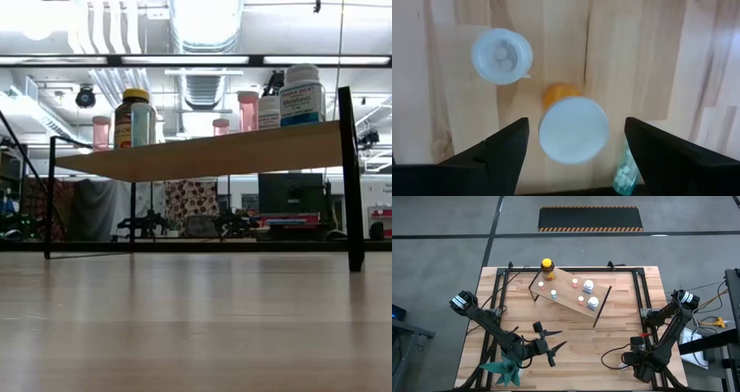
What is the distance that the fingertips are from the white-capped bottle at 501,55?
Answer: 74 mm
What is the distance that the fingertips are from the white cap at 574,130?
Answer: 30 mm
